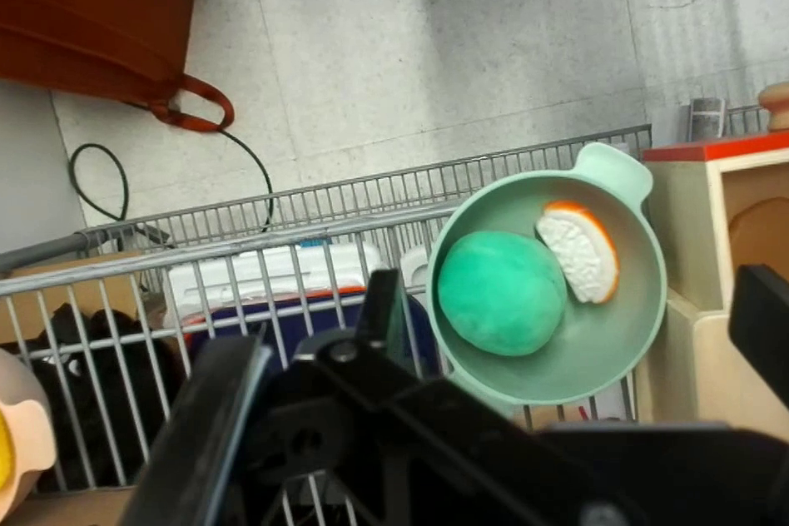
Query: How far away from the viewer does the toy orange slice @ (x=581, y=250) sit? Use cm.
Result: The depth is 31.5 cm.
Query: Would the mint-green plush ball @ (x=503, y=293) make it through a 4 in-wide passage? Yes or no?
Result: Yes
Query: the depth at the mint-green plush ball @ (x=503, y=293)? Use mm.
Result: It's roughly 287 mm from the lens.
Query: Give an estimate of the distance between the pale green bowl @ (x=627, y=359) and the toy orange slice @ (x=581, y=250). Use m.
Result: I'd say 0.059 m.
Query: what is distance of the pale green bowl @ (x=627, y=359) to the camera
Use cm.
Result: Around 30.7 cm.
